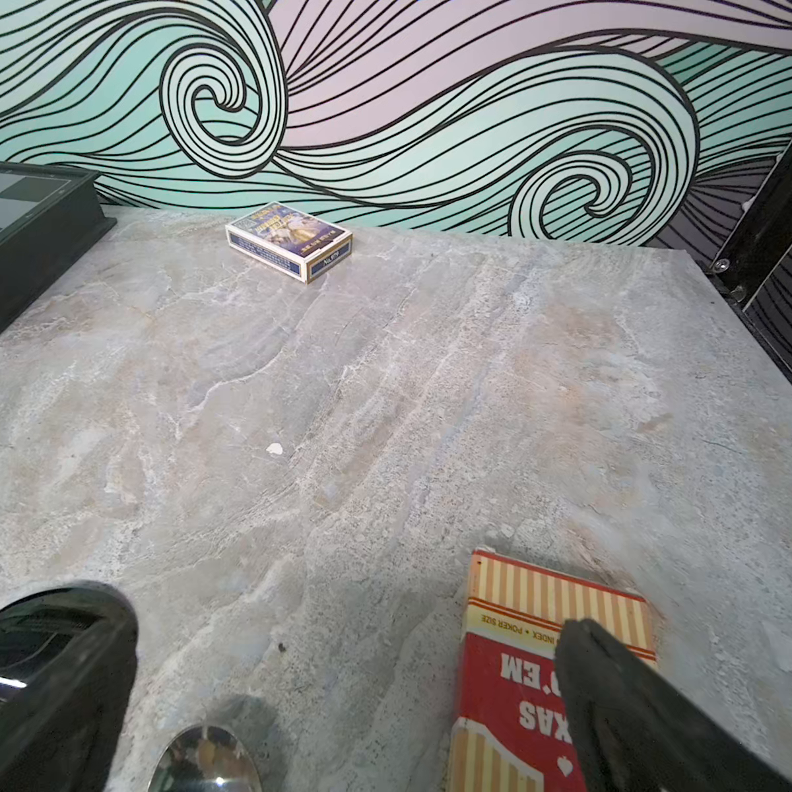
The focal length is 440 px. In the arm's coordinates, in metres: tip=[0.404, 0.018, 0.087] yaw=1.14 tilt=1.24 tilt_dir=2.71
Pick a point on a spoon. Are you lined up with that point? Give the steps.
Spoon: pixel (203, 763)
Going straight down, the gripper lands at: (332, 728)
Error right in the picture: about -0.043 m
Error up in the picture: about -0.010 m
Picture right, in the arm's axes = (cos(yaw), sin(yaw)) = (cos(1.14), sin(1.14)) = (0.418, 0.909)
Picture up, in the arm's axes = (-sin(yaw), cos(yaw)) = (-0.909, 0.418)
Move = error right * picture right + error up * picture up = -0.043 * (0.418, 0.909) + (-0.010) * (-0.909, 0.418) = (-0.009, -0.043) m
Goal = tip + move = (0.404, 0.018) + (-0.009, -0.043) = (0.395, -0.025) m
Length of the move = sqrt((-0.009)^2 + (-0.043)^2) = 0.044 m
Lined up (within 0.02 m)? 0.044 >= 0.02, so no
